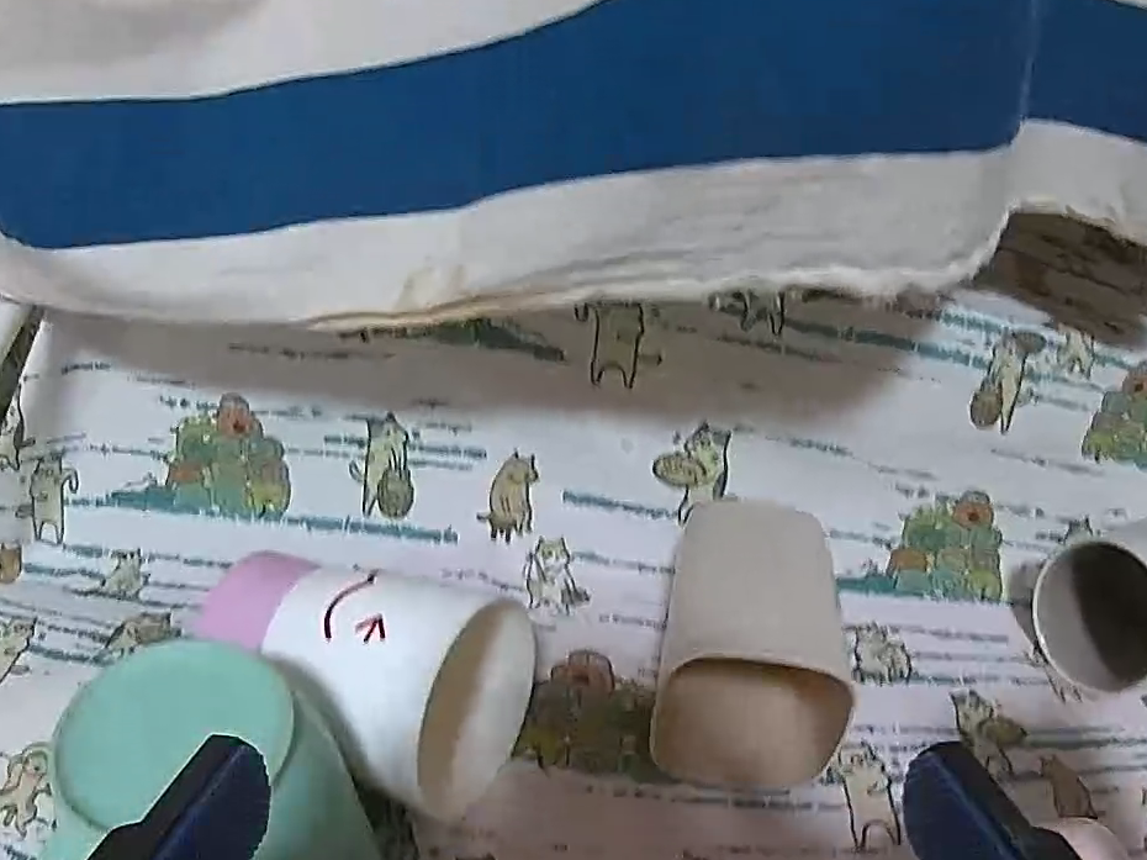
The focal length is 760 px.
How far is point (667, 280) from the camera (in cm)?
23.7
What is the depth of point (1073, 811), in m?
0.263
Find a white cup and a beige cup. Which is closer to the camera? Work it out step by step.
White cup: pixel (1115, 605), depth: about 35.5 cm
Beige cup: pixel (752, 705), depth: about 30.4 cm
Compare the depths: 30.4 < 35.5
Closer: beige cup
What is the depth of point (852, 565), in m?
0.385
